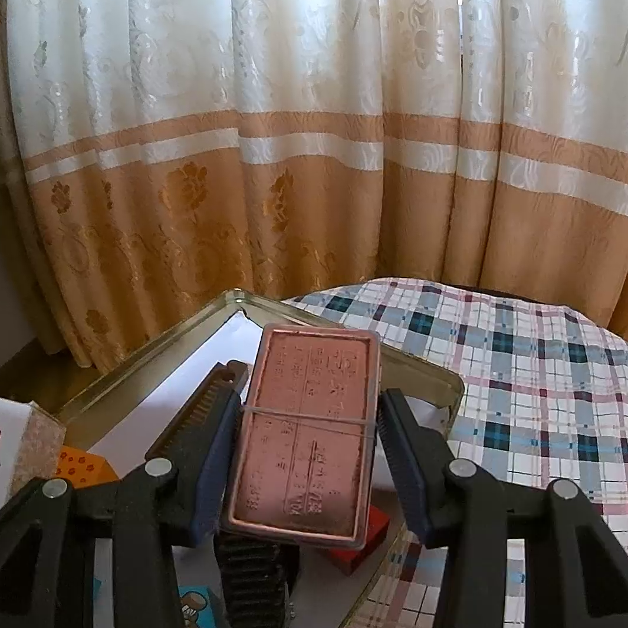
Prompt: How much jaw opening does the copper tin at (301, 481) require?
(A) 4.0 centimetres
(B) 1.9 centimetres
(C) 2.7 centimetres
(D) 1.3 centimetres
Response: A

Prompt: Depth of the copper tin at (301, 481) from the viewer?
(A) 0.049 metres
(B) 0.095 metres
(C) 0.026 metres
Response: B

